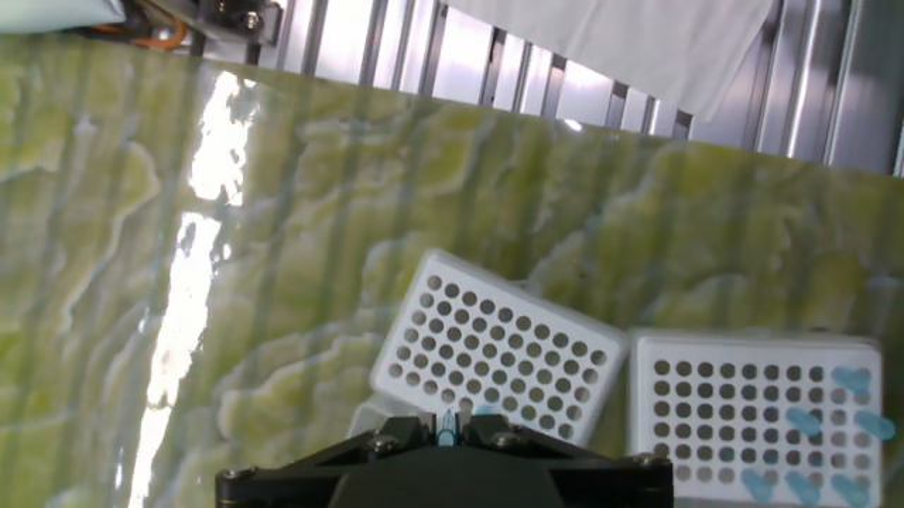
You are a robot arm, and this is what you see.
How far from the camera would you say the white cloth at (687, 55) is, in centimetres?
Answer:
Roughly 37.9 cm from the viewpoint.
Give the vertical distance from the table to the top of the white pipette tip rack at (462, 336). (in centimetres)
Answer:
Its top is 5.7 cm up.
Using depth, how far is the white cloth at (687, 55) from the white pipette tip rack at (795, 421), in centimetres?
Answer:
Estimated: 21.1 cm.
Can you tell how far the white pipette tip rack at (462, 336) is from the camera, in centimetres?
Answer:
Approximately 33.5 cm.
